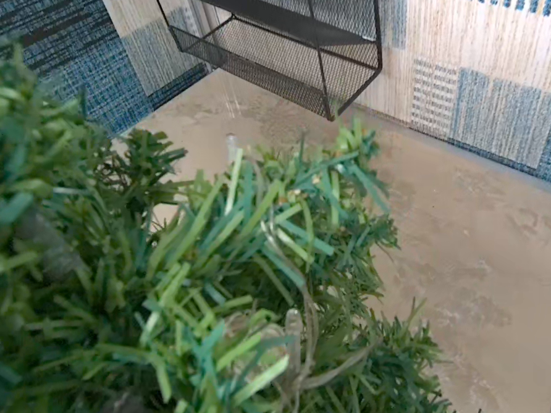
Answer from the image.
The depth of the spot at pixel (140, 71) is 80.0 cm.
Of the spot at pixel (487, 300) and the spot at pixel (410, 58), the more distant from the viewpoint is the spot at pixel (410, 58).
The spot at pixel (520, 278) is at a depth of 42.5 cm.
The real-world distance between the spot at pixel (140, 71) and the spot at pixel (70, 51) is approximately 11.9 cm.
